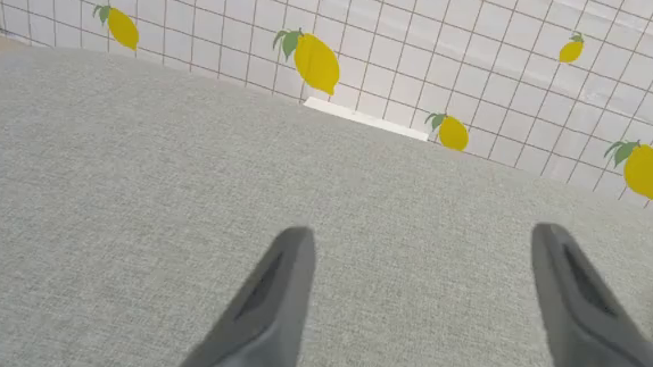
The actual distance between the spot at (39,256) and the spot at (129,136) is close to 112 mm.
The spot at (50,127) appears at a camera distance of 347 mm.
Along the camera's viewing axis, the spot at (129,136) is 350 mm out.
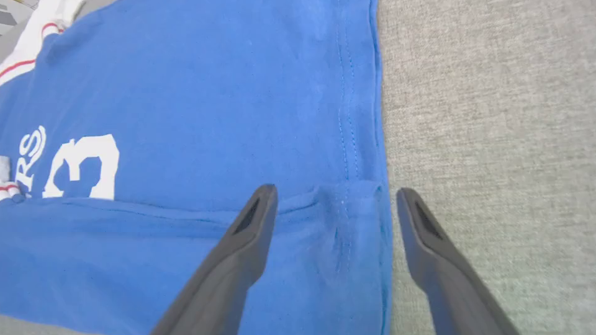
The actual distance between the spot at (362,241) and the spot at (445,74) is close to 80 mm.
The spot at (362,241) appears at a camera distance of 122 mm.
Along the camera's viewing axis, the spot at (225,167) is 173 mm out.
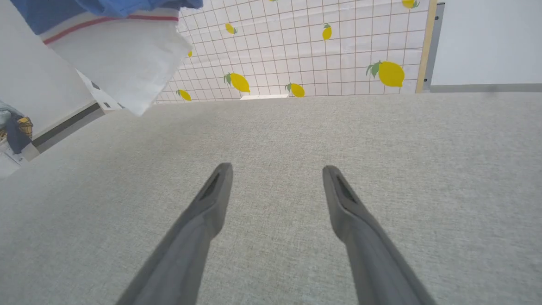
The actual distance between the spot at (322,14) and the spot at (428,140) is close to 651 mm.
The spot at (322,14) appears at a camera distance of 723 mm.
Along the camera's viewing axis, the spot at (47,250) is 226 mm out.
